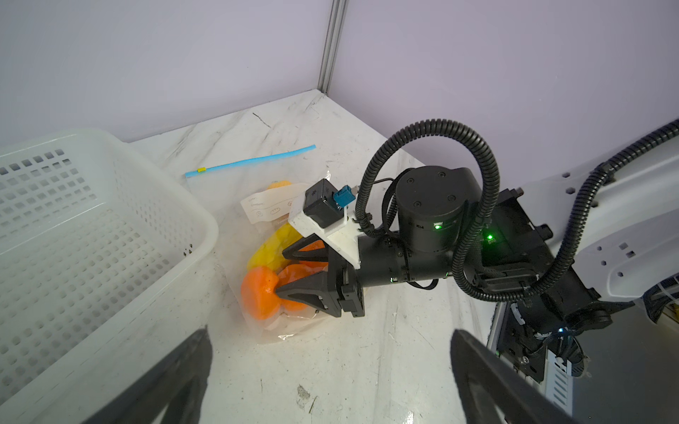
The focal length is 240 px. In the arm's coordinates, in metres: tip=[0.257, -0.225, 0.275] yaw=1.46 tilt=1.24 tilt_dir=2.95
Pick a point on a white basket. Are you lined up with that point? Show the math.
White basket: pixel (104, 230)
Where the gripper would land if it went straight down: (278, 418)
Error right in the image ≈ -0.281 m
Error up in the image ≈ 0.197 m
Image right, in the arm's axes = (cos(yaw), sin(yaw)) = (cos(1.46), sin(1.46)) = (0.111, 0.994)
Image up, in the arm's axes = (-sin(yaw), cos(yaw)) = (-0.994, 0.111)
Move = error right × image right + error up × image up = -0.281 × (0.111, 0.994) + 0.197 × (-0.994, 0.111) = (-0.227, -0.257) m
Goal = tip + move = (0.257, -0.225) + (-0.227, -0.257) = (0.030, -0.482) m
Length of the move = √((-0.227)² + (-0.257)²) = 0.343 m
Lined up (within 0.02 m)? 0.343 ≥ 0.02, so no
